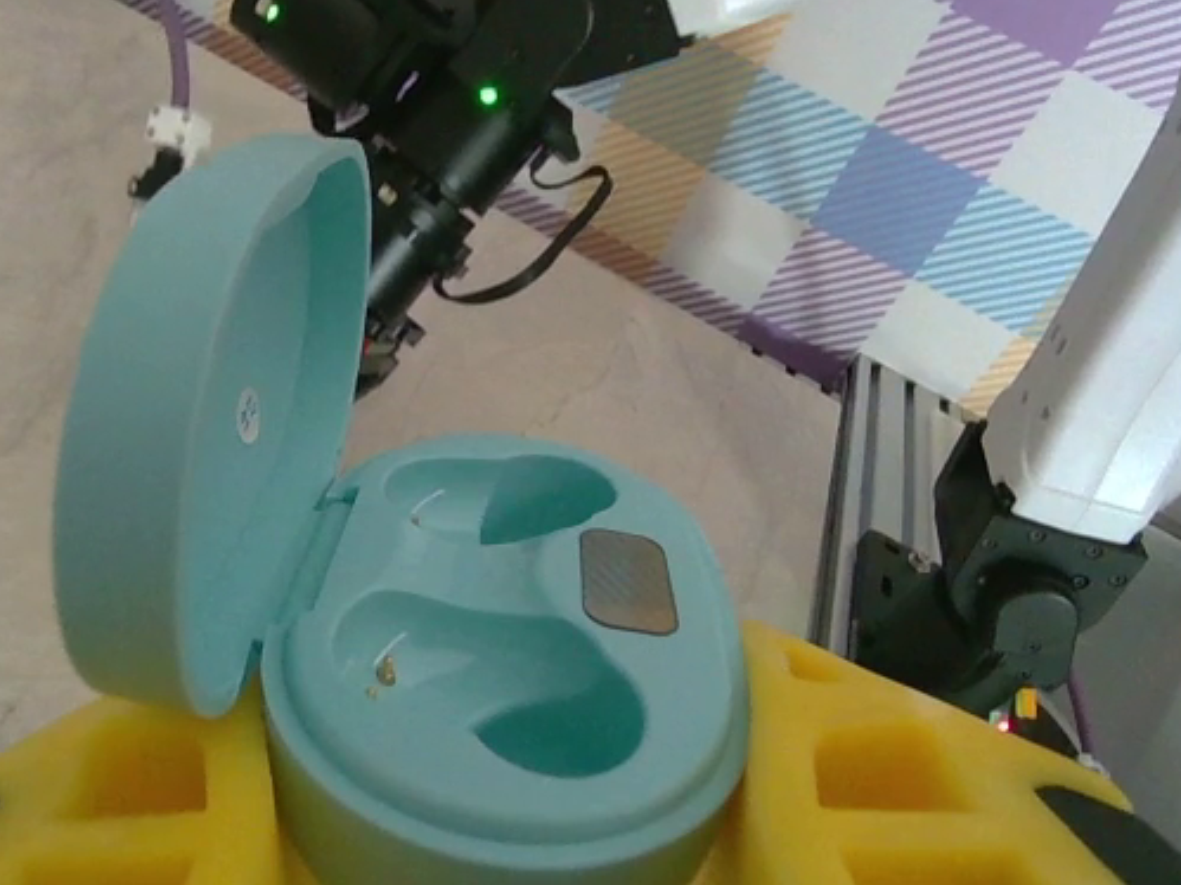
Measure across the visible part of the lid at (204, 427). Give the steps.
Real size ≈ 4.3 cm
Opposite edges: (142, 698), (272, 135)
Apparent size = √((272 − 142)² + (698 − 135)²) = 578 px
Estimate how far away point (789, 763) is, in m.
0.064
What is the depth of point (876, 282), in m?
0.710
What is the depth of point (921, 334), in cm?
71.7
